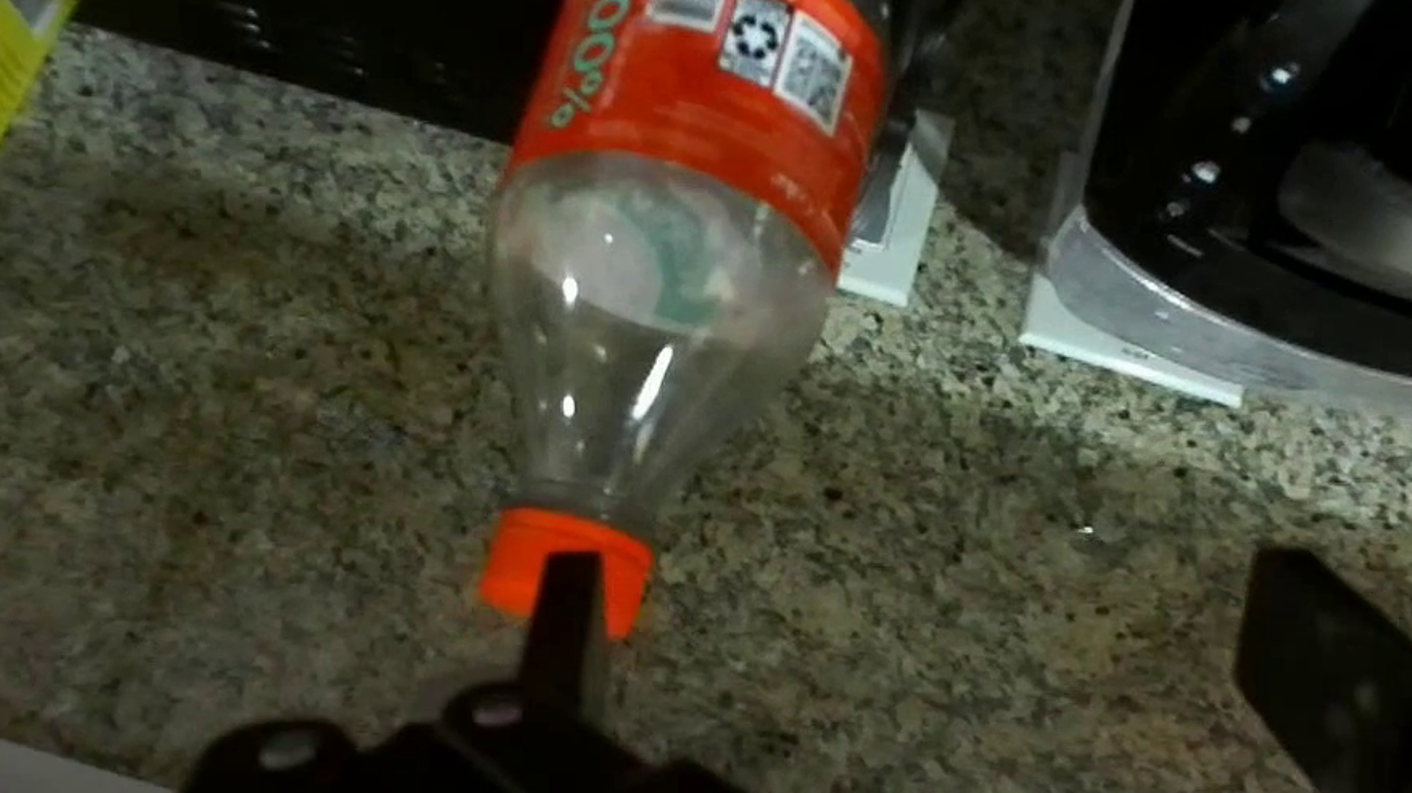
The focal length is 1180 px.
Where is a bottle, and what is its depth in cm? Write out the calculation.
Location: (685, 166)
Edge pixels: (496, 197), (831, 291)
Size in the image = √((831 − 496)² + (291 − 197)²) = 348 px
Actual size ≈ 6.7 cm
Distance = focal length × actual size / size in the image = 1180 × 6.7 / 348 = 22.7 cm
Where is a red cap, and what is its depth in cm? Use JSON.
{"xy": [528, 531], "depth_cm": 21.3}
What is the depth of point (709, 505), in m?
0.55
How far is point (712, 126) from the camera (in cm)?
21.4
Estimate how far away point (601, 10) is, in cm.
22.8
